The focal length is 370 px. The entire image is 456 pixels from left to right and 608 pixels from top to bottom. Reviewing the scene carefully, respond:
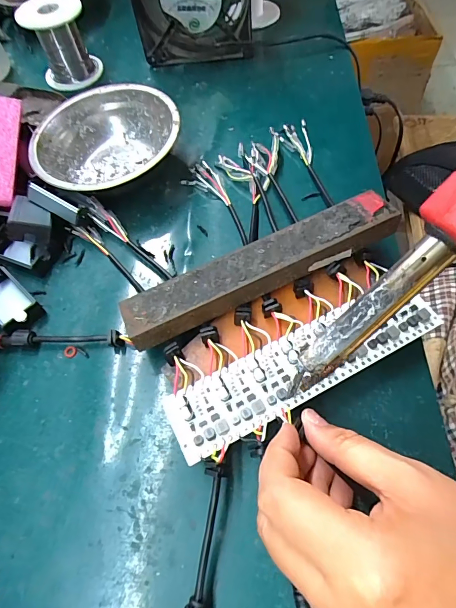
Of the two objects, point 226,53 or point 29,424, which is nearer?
point 29,424

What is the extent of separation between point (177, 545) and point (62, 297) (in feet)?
0.623

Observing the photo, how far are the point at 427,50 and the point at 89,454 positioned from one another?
1.159 m

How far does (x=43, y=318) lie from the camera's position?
27.9 centimetres

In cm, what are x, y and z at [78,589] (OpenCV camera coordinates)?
(-7.9, 15.1, 19.7)

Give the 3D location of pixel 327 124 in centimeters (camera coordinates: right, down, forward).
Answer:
(9.7, -17.4, 36.1)

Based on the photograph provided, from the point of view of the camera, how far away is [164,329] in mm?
230

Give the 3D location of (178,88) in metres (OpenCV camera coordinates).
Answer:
(-0.054, -0.235, 0.404)

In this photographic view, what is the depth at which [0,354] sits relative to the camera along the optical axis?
267mm

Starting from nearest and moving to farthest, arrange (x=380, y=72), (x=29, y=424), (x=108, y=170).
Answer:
1. (x=29, y=424)
2. (x=108, y=170)
3. (x=380, y=72)

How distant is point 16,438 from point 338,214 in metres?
0.256

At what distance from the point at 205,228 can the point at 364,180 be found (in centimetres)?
14.3

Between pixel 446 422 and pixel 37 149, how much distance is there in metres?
0.398

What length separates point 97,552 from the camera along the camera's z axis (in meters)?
0.204

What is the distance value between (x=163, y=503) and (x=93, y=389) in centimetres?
8.6

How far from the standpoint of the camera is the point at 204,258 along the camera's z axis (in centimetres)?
29.1

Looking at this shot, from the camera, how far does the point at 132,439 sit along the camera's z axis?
0.231 meters

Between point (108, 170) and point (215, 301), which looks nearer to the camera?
point (215, 301)

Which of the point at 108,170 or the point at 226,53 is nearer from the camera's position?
the point at 108,170

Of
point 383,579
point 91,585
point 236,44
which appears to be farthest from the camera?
point 236,44

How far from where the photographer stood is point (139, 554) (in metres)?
0.202

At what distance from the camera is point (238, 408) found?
214 mm

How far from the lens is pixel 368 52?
3.047 feet
